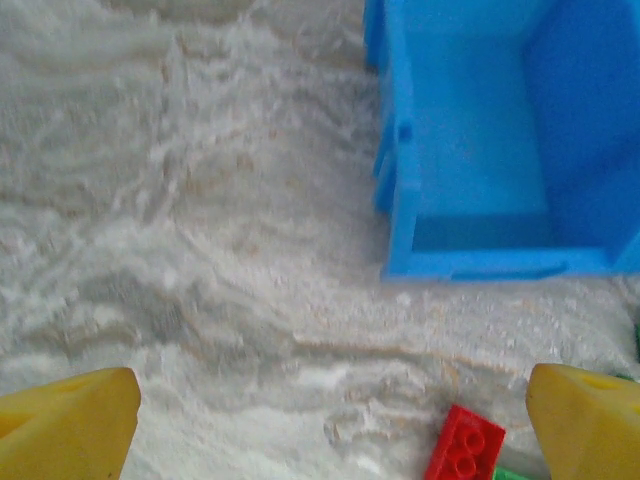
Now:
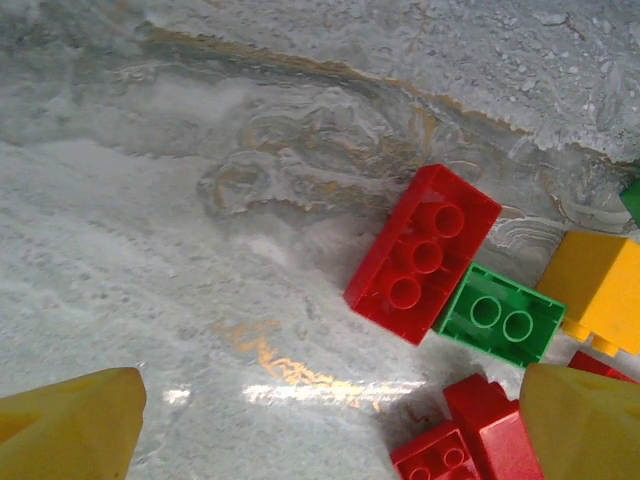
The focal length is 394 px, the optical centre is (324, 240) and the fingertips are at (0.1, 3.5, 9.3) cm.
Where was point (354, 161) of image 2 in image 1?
[412, 403]
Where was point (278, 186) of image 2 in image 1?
[370, 423]
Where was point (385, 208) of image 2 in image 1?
[435, 430]
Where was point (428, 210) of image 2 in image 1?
[461, 435]
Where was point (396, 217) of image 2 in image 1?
[443, 436]
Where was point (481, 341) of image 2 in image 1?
out of view
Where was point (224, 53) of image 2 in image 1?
[334, 350]
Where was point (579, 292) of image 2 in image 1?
out of view
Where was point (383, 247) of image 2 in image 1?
[439, 456]
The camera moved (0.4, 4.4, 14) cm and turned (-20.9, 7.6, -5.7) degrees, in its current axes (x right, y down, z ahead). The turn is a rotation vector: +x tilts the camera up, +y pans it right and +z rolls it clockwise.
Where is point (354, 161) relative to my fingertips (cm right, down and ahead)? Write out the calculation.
Same point in image 1: (412, 403)
Lens distortion: small
Without the rotation = (412, 403) rotated by (20.9, -7.6, 5.7) degrees = (345, 254)
Shift in y = 254 − 161 = 93 px
Pixels from centre = 254 − 240 = 14 px
Depth = (focal length × move down − pixels from centre × move ahead) ÷ shift = (394 × 4.4 − 14 × 14) ÷ 93 = (1733.6 − 196) ÷ 93 = 1537.6 ÷ 93 = 16.5 cm
Right of the camera = (x − centre x) × depth ÷ focal length = (354 − 324) × 16.5 ÷ 394 = 1.3 cm
Down from the camera = (y − centre y) × depth ÷ focal length = (161 − 240) × 16.5 ÷ 394 = -3.3 cm
From the fingertips = (right, down, depth) − fingertips = (1.3, -3.3, 16.5) − (0.1, 3.5, 9.3) = (1.2, -6.8, 7.2) cm
Between the fingers? no
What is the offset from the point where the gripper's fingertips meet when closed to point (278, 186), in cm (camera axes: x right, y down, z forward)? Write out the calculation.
Same point in image 1: (370, 423)
Lens distortion: small
Without the rotation = (370, 423) rotated by (20.9, -7.6, 5.7) degrees = (305, 268)
Shift in y = 268 − 186 = 82 px
Pixels from centre = 268 − 240 = 28 px
Depth = (focal length × move down − pixels from centre × move ahead) ÷ shift = (394 × 4.4 − 28 × 14) ÷ 82 = (1733.6 − 392) ÷ 82 = 1341.6 ÷ 82 = 16.4 cm
Right of the camera = (x − centre x) × depth ÷ focal length = (278 − 324) × 16.4 ÷ 394 = -1.9 cm
Down from the camera = (y − centre y) × depth ÷ focal length = (186 − 240) × 16.4 ÷ 394 = -2.2 cm
From the fingertips = (right, down, depth) − fingertips = (-1.9, -2.2, 16.4) − (0.1, 3.5, 9.3) = (-2.0, -5.7, 7.1) cm
Between the fingers? no
